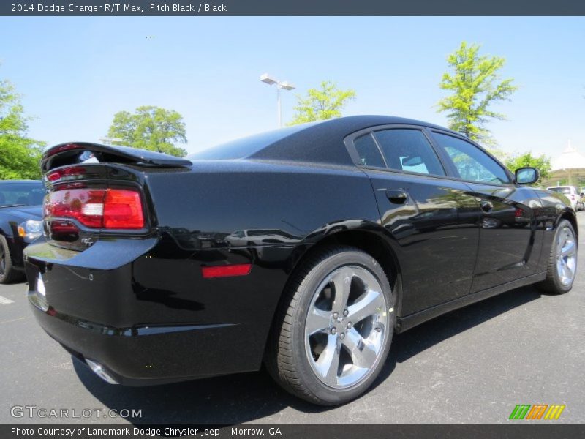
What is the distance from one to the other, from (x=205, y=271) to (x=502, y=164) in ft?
9.89

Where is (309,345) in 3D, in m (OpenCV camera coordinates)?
(0.08, 0.57, 1.80)

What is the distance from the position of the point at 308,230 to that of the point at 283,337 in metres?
0.48

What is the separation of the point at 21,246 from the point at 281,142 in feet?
14.0

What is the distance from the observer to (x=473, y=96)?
22125mm

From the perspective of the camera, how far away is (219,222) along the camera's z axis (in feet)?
5.12

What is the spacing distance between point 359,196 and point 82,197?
1265mm

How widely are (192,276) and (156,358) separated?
0.32m

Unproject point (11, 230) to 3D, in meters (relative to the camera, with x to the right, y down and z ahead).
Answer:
(-3.45, 0.14, 4.86)

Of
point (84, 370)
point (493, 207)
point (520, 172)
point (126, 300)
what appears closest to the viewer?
point (126, 300)

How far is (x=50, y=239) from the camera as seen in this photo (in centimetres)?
193

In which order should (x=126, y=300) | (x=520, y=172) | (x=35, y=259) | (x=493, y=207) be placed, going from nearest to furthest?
(x=126, y=300) → (x=35, y=259) → (x=493, y=207) → (x=520, y=172)

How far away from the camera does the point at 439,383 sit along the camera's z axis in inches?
82.7

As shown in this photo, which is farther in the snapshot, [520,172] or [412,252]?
[520,172]

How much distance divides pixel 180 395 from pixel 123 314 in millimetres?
840

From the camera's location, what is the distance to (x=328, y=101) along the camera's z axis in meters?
22.3

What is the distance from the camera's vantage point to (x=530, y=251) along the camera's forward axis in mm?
3236

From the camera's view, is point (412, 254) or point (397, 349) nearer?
point (412, 254)

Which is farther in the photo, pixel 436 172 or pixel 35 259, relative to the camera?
pixel 436 172

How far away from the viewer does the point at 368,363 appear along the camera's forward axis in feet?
6.58

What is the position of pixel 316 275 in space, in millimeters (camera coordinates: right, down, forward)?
(107, 251, 1780)

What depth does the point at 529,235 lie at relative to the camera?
10.5 feet

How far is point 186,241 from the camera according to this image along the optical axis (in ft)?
4.88
